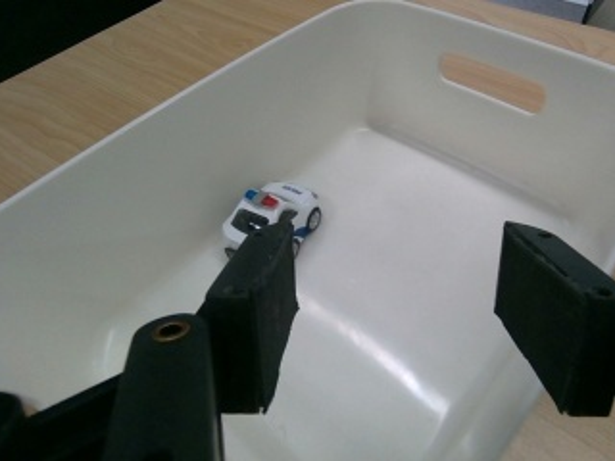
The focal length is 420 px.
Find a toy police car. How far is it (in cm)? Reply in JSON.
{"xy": [275, 204], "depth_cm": 23.7}
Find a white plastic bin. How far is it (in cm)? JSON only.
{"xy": [335, 112], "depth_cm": 30.0}
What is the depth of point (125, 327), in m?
0.236
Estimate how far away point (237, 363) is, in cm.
7.2
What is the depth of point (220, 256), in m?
0.261
